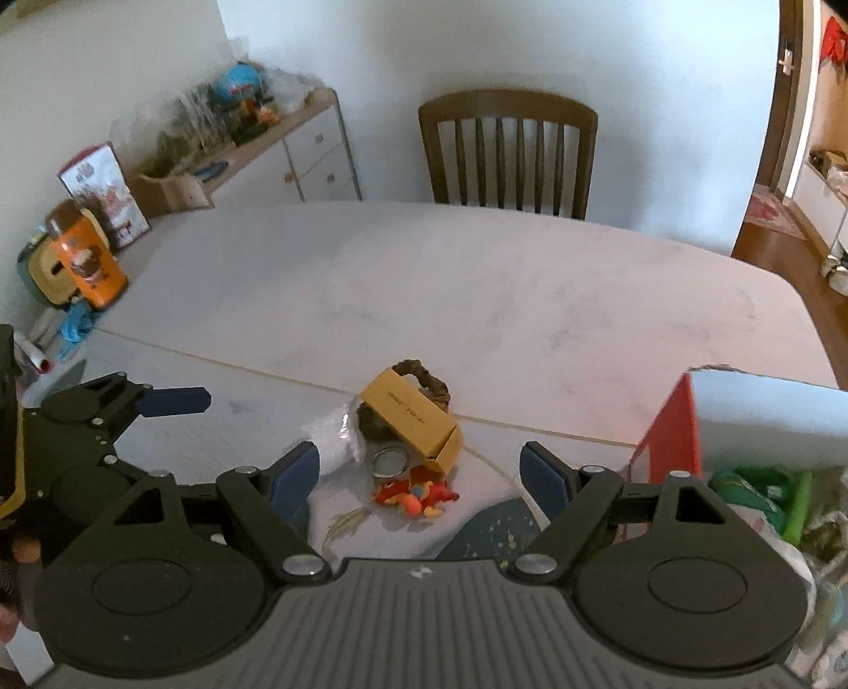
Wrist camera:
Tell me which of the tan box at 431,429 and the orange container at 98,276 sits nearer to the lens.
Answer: tan box
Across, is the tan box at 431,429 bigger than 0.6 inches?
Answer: yes
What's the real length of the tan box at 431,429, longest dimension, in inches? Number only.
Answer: 3.0
